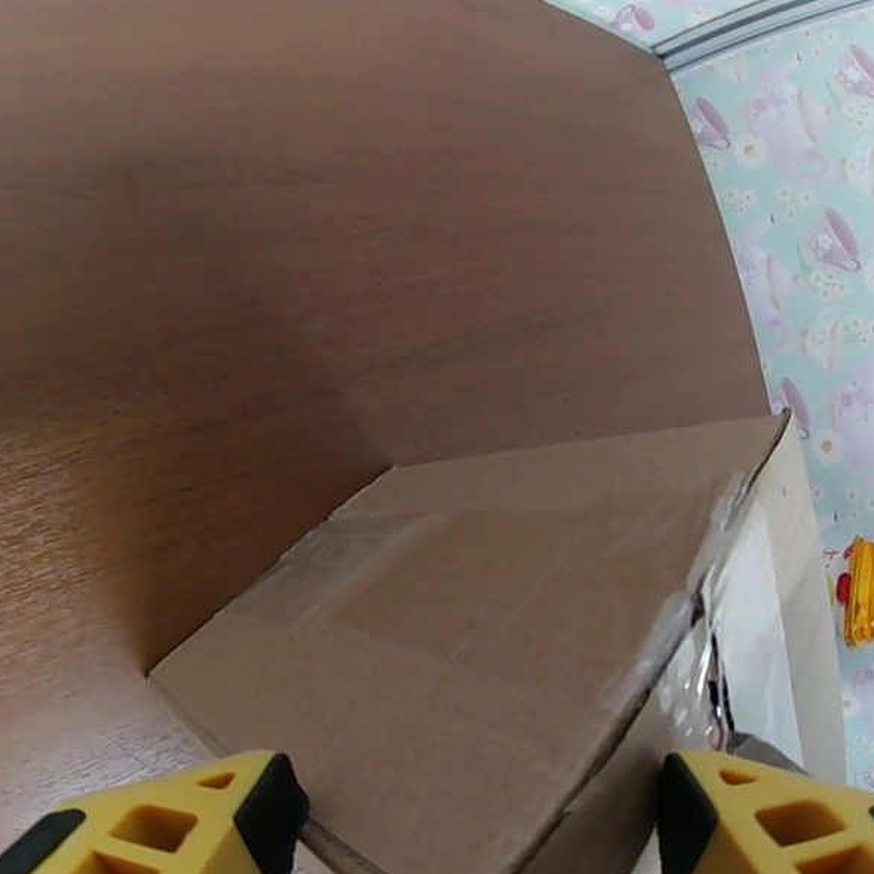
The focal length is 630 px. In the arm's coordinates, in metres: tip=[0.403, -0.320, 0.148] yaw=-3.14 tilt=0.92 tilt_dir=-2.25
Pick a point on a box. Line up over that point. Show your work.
Box: pixel (456, 653)
Where the gripper would land: (495, 773)
Error right in the picture ~ 0.009 m (as if seen from straight overhead; perspective puts the point's pixel left of the landing spot)
Error up in the picture ~ 0.017 m
Picture right, in the arm's axes = (cos(yaw), sin(yaw)) = (cos(-3.14), sin(-3.14)) = (-1.000, -0.002)
Picture up, in the arm's axes = (-sin(yaw), cos(yaw)) = (0.002, -1.000)
Move = error right * picture right + error up * picture up = 0.009 * (-1.000, -0.002) + 0.017 * (0.002, -1.000) = (-0.009, -0.017) m
Target = tip + move = (0.403, -0.320) + (-0.009, -0.017) = (0.394, -0.337) m
Distance to move = sqrt((-0.009)**2 + (-0.017)**2) = 0.019 m
Already lined up (within 0.02 m)? 0.019 < 0.02, so yes
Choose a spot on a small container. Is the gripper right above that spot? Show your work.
Small container: pixel (859, 583)
Where the gripper would land: (495, 773)
Error right in the picture ~ 0.443 m
Error up in the picture ~ 0.017 m
Picture right, in the arm's axes = (cos(yaw), sin(yaw)) = (cos(-3.14), sin(-3.14)) = (-1.000, -0.002)
Picture up, in the arm's axes = (-sin(yaw), cos(yaw)) = (0.002, -1.000)
Move = error right * picture right + error up * picture up = 0.443 * (-1.000, -0.002) + 0.017 * (0.002, -1.000) = (-0.443, -0.018) m
Target = tip + move = (0.403, -0.320) + (-0.443, -0.018) = (-0.040, -0.338) m
Distance to move = sqrt((-0.443)**2 + (-0.018)**2) = 0.443 m
Lined up (within 0.02 m)? 0.443 >= 0.02, so no
